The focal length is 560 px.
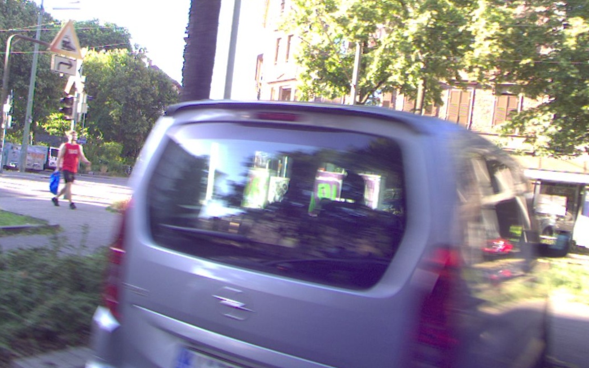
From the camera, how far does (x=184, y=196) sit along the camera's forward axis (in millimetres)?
2550

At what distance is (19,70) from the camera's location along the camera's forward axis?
37597 mm

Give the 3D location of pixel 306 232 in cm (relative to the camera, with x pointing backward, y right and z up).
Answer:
(-218, 4, -18)

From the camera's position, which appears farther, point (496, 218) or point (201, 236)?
point (201, 236)

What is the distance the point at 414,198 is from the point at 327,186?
1.06 feet

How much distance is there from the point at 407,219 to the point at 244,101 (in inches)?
38.3

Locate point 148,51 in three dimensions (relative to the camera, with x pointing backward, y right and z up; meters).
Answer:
(-57.56, -15.25, 13.34)

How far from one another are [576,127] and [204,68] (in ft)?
55.5

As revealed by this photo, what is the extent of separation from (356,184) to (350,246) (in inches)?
9.7

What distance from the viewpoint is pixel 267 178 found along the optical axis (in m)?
2.35

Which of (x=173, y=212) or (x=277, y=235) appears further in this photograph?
(x=173, y=212)

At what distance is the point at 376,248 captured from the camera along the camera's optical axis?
2.00 metres

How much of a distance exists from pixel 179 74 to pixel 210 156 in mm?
3565

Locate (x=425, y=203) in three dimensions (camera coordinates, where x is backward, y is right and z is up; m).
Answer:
(-1.97, 0.46, -0.07)

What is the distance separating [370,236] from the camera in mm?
2029

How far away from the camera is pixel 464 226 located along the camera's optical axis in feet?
6.39

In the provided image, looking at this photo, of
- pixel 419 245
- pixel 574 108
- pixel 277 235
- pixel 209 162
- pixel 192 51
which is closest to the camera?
pixel 419 245

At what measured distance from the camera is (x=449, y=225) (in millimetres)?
1963

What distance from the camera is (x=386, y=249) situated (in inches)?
78.4

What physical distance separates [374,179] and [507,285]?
2.69ft

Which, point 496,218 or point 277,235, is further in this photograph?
point 496,218

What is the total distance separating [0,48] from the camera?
107ft

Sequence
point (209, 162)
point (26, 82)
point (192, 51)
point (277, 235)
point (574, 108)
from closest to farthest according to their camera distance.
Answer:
point (277, 235), point (209, 162), point (192, 51), point (574, 108), point (26, 82)
